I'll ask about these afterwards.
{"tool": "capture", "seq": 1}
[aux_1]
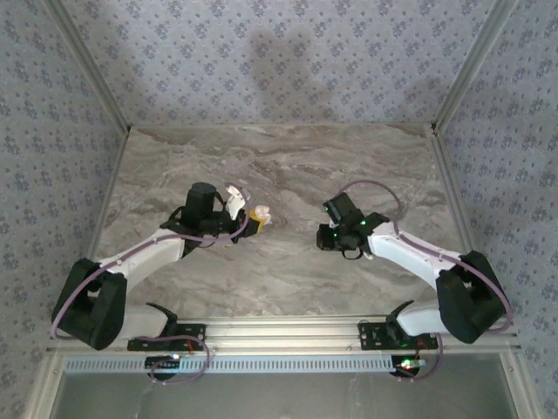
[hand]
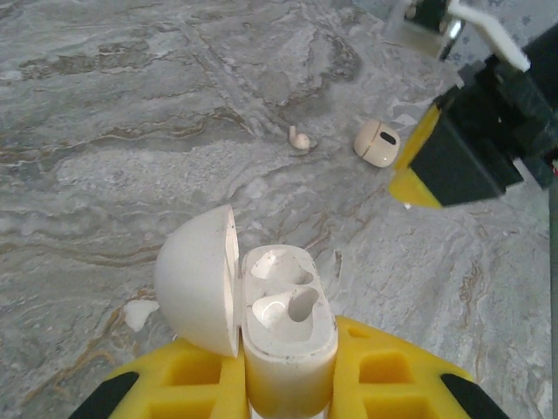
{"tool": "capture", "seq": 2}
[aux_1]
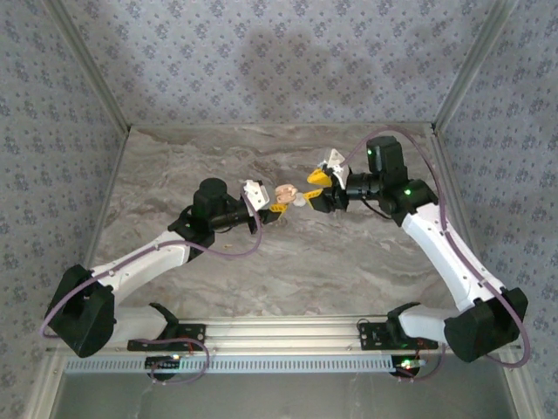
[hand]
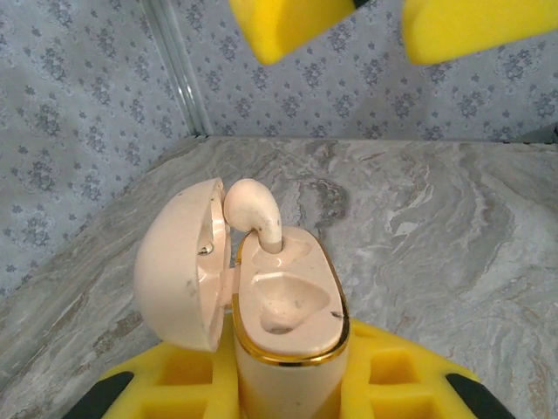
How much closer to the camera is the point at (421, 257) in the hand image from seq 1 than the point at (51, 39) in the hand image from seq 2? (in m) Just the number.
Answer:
0.211
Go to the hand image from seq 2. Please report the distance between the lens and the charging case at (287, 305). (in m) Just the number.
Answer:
0.074
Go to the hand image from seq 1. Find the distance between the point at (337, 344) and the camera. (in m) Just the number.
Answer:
0.068
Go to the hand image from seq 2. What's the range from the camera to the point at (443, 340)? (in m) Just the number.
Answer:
0.323
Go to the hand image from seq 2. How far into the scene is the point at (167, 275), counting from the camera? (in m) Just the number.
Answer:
0.065
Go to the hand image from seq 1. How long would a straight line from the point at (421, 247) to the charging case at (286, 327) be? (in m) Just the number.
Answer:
0.273
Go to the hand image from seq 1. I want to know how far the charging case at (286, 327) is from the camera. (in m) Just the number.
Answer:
0.070
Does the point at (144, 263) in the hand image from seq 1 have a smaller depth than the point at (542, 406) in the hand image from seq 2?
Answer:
yes
